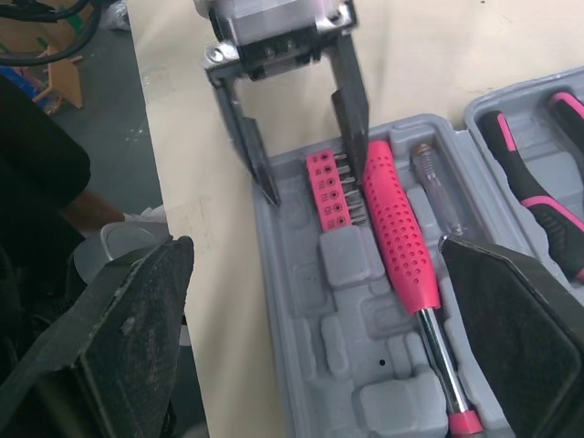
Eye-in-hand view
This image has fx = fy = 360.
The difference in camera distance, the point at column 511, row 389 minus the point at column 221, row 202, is -7.2 inches.
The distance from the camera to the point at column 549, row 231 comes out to 6.6 inches.
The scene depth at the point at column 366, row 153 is 7.7 inches.
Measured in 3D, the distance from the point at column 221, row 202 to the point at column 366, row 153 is 4.3 inches.
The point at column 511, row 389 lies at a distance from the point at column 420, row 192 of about 5.5 inches.
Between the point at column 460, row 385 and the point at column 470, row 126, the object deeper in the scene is the point at column 470, row 126.
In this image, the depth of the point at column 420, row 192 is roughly 7.8 inches.
